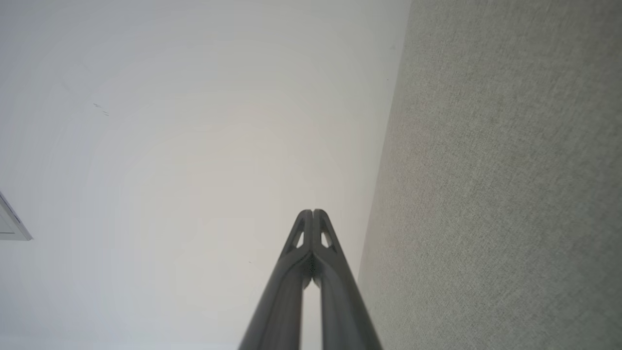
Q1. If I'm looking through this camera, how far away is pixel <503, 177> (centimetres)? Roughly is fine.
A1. 14 centimetres

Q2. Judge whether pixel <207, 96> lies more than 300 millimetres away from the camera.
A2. Yes

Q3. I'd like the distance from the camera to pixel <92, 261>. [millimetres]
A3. 692 millimetres

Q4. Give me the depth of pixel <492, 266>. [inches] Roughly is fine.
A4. 6 inches

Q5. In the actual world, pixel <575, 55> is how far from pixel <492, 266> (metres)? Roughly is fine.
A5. 0.12 metres

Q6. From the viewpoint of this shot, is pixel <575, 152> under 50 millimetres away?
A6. No

